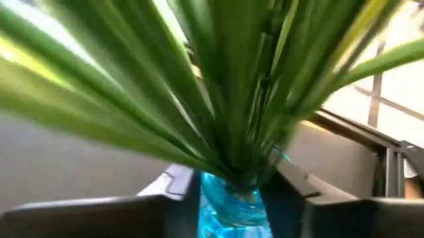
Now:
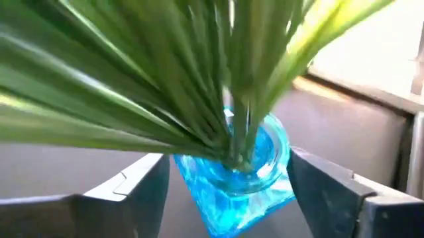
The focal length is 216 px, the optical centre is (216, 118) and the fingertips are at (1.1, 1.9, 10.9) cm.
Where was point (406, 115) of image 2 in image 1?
[377, 150]
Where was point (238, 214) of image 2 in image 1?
out of view
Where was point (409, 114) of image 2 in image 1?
[380, 149]
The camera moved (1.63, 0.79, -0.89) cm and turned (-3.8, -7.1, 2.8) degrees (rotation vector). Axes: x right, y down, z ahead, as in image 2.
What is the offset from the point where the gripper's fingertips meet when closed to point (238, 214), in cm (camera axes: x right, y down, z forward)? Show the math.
Match in image 1: out of view, so can't triangulate
Depth by eye ≈ 11.4 cm
Right of the camera = (x - centre x) · depth / focal length = (238 - 216) · 11.4 / 216 = 1.2 cm
Down from the camera = (y - centre y) · depth / focal length = (214 - 118) · 11.4 / 216 = 5.1 cm
Offset = (right, down, depth) - fingertips = (1.2, 5.1, 11.4) - (1.1, 1.9, 10.9) = (0.1, 3.2, 0.5) cm
Between the fingers? no
